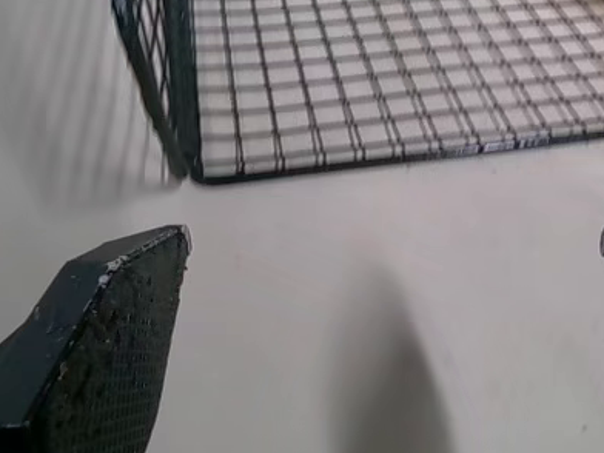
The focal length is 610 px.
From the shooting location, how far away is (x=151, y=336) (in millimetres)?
87

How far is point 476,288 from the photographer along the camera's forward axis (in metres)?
0.157

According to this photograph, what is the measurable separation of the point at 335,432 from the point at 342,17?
0.171 m

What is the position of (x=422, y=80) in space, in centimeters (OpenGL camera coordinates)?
(4.4, 5.3, -21.8)

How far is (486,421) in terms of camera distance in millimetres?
135

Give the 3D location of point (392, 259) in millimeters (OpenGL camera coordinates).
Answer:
(25, -9, -164)

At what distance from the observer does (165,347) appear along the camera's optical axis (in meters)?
0.093

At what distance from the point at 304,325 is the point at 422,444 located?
0.040 metres

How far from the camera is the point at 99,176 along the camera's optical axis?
0.188m

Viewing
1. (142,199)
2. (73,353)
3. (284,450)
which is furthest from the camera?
(142,199)

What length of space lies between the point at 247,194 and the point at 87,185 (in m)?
0.048

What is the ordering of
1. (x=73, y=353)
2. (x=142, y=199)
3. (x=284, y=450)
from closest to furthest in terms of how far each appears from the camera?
(x=73, y=353)
(x=284, y=450)
(x=142, y=199)

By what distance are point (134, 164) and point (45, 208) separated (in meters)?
0.029

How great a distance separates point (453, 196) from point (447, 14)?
0.105 meters

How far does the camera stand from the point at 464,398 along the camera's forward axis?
0.457ft

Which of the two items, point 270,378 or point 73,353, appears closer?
point 73,353

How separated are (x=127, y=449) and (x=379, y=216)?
0.111m

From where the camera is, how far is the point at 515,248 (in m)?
0.165

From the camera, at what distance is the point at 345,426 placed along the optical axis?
13.6cm

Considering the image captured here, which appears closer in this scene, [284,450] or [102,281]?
[102,281]

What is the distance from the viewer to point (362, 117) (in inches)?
8.05

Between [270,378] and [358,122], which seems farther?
[358,122]

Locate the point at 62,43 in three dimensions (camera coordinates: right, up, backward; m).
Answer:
(-0.092, 0.070, -0.235)
